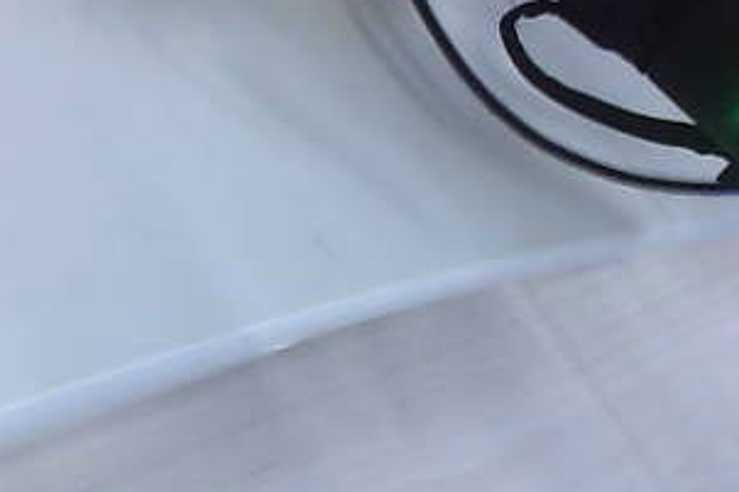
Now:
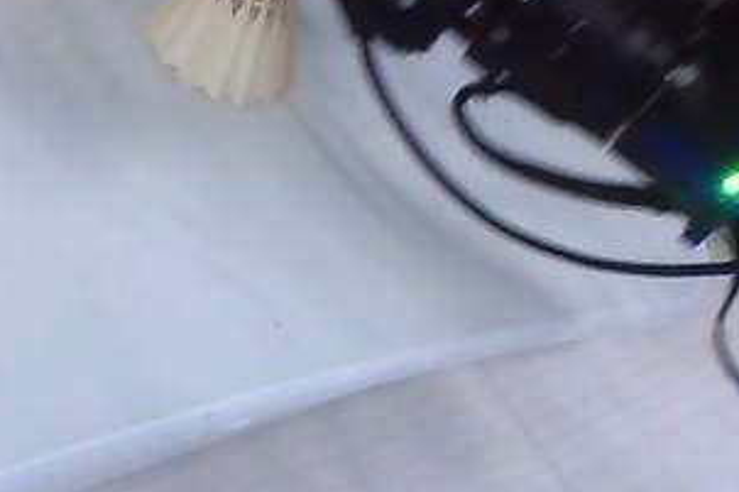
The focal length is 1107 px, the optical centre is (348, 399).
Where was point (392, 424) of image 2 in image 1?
[435, 341]
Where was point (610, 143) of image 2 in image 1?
moved
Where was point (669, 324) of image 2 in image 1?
[720, 241]
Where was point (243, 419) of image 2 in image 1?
[282, 341]
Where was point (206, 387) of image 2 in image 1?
[244, 308]
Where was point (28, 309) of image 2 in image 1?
[57, 223]
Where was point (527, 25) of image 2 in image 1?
moved
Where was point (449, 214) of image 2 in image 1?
[501, 117]
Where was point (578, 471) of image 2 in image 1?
[627, 391]
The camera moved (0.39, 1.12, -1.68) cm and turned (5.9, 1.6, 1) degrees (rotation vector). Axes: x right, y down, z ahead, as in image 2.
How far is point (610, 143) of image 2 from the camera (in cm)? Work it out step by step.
In image 1: it moved, so can't triangulate
Estimated depth ≈ 36.0 cm
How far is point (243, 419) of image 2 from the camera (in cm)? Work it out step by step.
In image 1: (282, 341)
Lens distortion: small
Corrected for the turn = (282, 341) rotated by (-5.9, -1.6, -1) degrees = (251, 457)
Shift in y = 457 - 419 = 38 px
Pixels from centre = 457 - 399 = 58 px
Depth = (focal length · move down - pixels from centre · move ahead) / shift = (1107 · 1.12 - 58 · (-1.68)) / 38 = (1239.84 - (-97.44)) / 38 = 1337.28 / 38 = 35.2 cm
